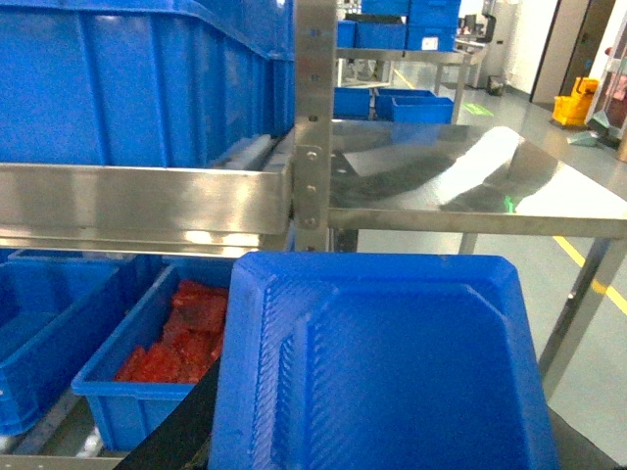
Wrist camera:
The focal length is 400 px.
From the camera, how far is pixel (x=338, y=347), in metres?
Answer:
About 0.071 m.
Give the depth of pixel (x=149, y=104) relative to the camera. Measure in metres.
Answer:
About 0.388 m.
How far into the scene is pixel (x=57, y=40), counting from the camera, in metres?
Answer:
About 0.363 m.
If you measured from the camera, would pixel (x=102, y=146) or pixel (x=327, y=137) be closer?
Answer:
Pixel (x=102, y=146).
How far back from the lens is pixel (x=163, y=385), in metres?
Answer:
About 0.669 m.
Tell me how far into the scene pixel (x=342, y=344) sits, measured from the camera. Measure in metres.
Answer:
About 0.071 m.
